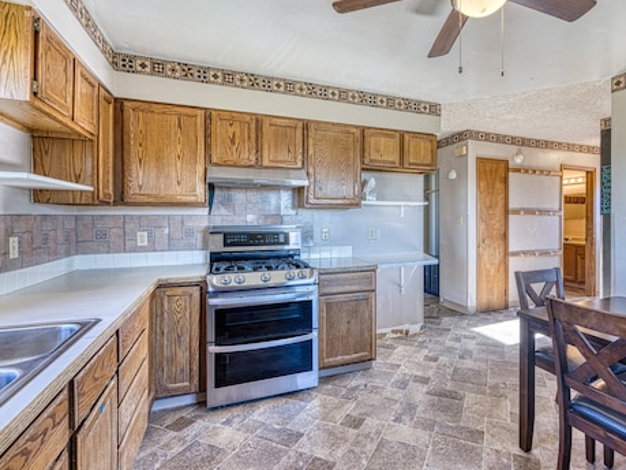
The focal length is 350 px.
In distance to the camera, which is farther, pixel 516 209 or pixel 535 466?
pixel 516 209

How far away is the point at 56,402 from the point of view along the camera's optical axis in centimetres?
107

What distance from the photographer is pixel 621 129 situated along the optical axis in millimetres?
2574

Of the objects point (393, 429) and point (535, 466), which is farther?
point (393, 429)

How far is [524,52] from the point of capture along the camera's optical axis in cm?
229

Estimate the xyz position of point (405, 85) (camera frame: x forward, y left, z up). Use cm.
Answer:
(306, -87, 138)

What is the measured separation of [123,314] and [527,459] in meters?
2.13

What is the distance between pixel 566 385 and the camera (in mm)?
1438

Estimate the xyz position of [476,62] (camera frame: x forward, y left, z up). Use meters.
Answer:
(2.50, -1.27, 1.34)

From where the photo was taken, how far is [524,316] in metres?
1.71

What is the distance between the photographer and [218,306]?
2435 mm

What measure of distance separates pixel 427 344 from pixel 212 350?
2.08m

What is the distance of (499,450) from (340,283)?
1474mm

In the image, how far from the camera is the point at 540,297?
2.20m

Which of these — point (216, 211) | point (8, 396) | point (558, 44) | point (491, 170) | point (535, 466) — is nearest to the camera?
point (8, 396)

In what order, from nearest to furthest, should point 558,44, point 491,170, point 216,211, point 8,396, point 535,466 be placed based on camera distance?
point 8,396 → point 535,466 → point 558,44 → point 216,211 → point 491,170

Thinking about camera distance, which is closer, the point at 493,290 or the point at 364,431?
the point at 364,431

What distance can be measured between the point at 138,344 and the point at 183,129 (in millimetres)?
1587

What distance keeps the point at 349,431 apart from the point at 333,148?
216cm

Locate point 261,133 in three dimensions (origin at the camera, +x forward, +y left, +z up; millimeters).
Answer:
(2917, 398, 839)

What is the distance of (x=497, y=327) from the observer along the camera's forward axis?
3.84m

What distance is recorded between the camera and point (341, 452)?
6.51 feet

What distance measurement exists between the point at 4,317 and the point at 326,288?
5.82ft
